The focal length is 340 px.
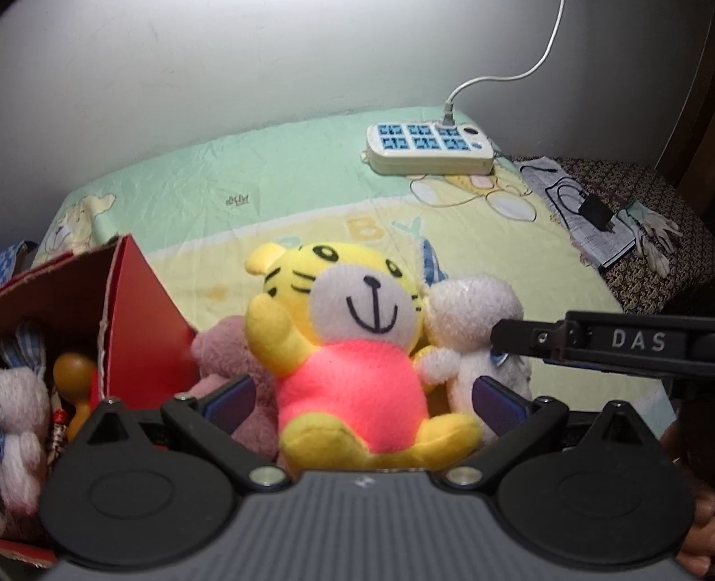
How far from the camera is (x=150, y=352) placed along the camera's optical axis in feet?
0.570

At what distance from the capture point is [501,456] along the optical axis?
0.065m

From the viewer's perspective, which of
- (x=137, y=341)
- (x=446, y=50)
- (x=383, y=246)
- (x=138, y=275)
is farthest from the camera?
(x=446, y=50)

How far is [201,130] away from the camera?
1.578ft

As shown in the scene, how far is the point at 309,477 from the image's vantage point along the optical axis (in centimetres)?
6.0

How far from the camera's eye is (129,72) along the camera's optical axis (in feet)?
1.152

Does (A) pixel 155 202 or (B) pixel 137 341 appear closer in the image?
(B) pixel 137 341

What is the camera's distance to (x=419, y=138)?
0.413 metres

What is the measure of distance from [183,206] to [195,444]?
40.0 centimetres

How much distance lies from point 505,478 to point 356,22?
0.575 metres

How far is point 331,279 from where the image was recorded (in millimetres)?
200

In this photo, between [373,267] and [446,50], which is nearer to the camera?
[373,267]

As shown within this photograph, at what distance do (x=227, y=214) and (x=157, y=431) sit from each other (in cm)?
33.8

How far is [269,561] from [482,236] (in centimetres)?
36.1

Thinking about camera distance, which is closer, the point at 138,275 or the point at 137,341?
the point at 137,341

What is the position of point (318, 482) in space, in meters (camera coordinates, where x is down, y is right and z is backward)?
(0.038, -0.008, -0.058)

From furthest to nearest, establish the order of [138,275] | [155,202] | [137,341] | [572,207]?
[572,207], [155,202], [138,275], [137,341]

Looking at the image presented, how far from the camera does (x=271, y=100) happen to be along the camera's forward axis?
48.2 cm

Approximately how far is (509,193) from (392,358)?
317mm

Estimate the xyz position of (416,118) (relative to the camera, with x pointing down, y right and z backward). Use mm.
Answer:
(-294, 99, -516)

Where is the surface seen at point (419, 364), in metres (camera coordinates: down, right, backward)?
(0.048, 0.040, -0.213)

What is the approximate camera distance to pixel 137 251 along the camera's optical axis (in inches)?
7.26

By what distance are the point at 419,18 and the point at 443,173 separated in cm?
29.5
